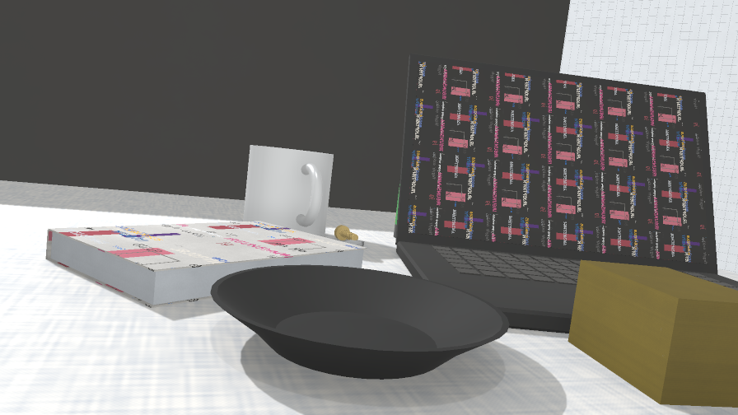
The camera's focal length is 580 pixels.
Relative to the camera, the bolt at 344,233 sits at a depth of 22.7 inches.
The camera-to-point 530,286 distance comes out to 16.1 inches.
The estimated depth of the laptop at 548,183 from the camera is 22.9 inches.
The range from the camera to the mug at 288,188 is 21.6 inches.
